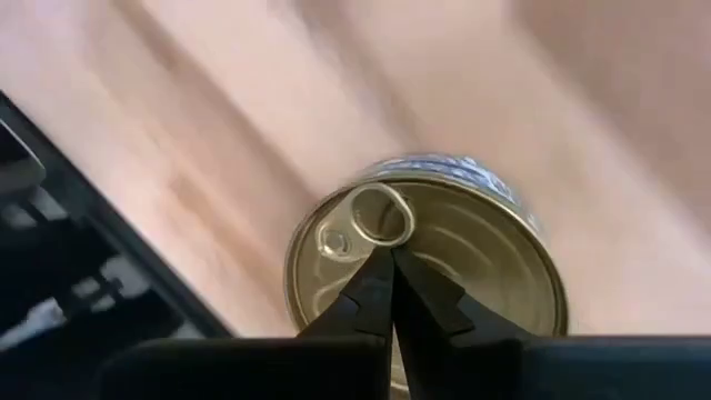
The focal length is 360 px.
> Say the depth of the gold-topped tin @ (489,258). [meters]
0.105 m
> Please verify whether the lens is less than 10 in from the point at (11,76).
yep
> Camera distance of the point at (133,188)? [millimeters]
158 mm
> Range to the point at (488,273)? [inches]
4.2 in
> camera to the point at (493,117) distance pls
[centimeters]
11.0 cm
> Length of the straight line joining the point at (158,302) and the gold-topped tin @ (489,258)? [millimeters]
161 mm
